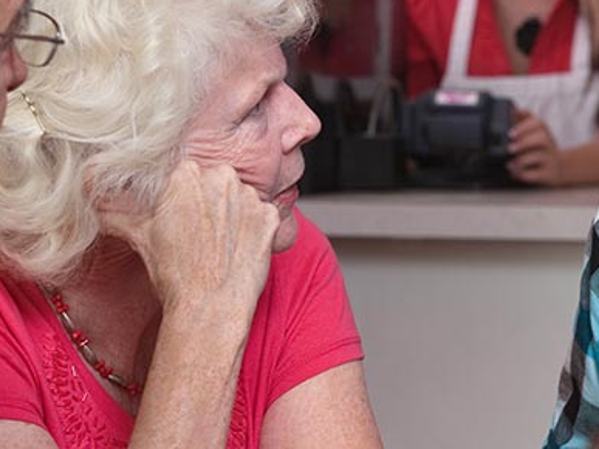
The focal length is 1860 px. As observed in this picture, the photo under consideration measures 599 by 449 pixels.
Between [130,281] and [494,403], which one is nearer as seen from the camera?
[130,281]

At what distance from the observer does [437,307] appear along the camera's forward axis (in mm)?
3387

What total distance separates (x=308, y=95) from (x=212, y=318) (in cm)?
216

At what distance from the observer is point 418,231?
333cm

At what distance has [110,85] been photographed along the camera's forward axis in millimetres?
1563

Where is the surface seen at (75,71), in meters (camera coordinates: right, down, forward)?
(-0.18, -0.13, 1.56)

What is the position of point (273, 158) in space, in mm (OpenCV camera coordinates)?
(-23, -57, 1627)

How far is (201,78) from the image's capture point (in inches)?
62.4

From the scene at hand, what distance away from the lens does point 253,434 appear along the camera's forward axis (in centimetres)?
168

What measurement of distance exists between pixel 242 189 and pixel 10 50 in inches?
16.4

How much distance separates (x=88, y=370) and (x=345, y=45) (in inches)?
91.6

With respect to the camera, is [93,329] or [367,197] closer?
[93,329]

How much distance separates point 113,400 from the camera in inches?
64.5

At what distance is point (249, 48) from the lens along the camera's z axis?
1.62 meters

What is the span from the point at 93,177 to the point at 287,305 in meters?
0.25

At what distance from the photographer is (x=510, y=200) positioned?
3413 mm

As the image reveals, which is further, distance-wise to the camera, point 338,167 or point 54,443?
point 338,167

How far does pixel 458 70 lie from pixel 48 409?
2861mm

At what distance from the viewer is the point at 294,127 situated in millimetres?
1646

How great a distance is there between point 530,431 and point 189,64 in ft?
6.17

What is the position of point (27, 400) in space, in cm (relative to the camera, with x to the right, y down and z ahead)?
(-22, 14, 153)
